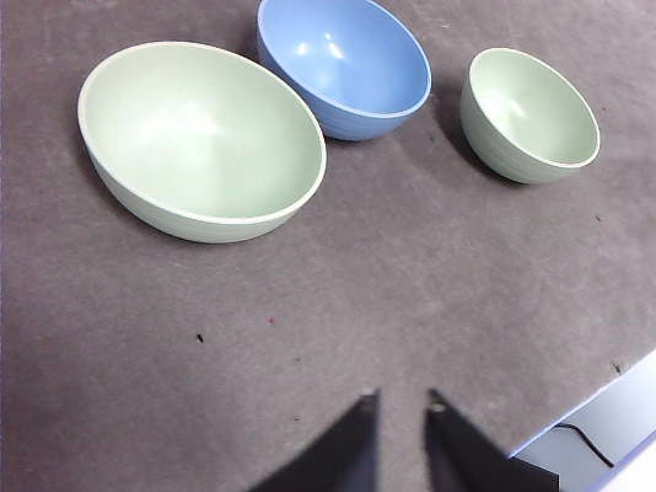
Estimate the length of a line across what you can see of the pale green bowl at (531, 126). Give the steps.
Real span ≈ 13.3 cm
Edges: (470, 66), (574, 170)
Span in pixels = √((574 - 470)² + (170 - 66)²) = 147 px
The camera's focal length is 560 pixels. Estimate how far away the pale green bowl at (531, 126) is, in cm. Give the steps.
Depth = focal length × real span / span in pixels = 560 × 13.3 / 147 = 50.7 cm
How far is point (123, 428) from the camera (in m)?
0.278
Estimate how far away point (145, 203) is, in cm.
28.9
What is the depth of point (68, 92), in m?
0.362
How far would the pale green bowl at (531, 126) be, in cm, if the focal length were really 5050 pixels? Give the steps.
Depth = focal length × real span / span in pixels = 5050 × 13.3 / 147 = 456.9 cm
